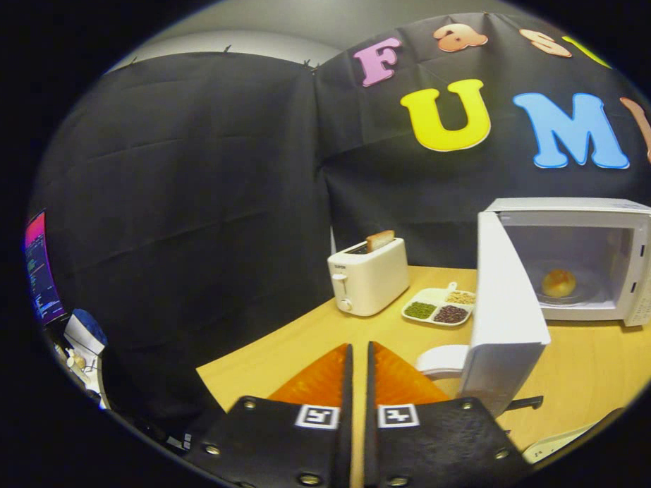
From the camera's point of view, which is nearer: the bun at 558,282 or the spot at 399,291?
The bun at 558,282
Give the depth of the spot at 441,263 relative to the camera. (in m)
Roughly 0.72 m
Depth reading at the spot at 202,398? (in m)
Roughly 0.62 m
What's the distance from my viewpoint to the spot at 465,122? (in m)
Roughly 0.54 m
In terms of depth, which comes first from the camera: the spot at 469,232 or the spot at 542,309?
The spot at 542,309
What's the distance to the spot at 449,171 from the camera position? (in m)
Roughly 0.63 m
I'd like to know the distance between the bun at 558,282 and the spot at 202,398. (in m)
Roughly 1.20 m
